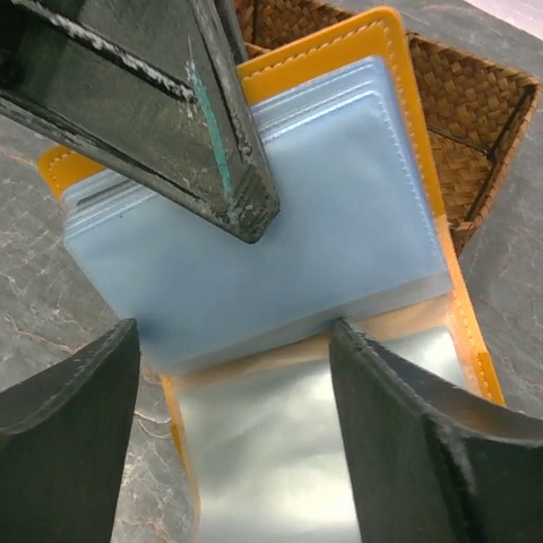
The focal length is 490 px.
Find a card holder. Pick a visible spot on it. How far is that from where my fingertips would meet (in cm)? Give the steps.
Where the fingertips would meet: at (234, 328), depth ≈ 15.0 cm
Card holder: at (226, 299), depth ≈ 13.7 cm
Forward = object depth - fingertip depth = 13.7 - 15.0 = -1.3 cm
Right of the fingertips ≈ -0.2 cm
Down from the fingertips ≈ -0.9 cm
Total distance = √(forward² + right² + down²) = √((-1.3)² + (-0.2)² + (-0.9)²) = 1.6 cm
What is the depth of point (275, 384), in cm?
15.0
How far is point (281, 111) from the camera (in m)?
0.12
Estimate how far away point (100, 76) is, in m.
0.11
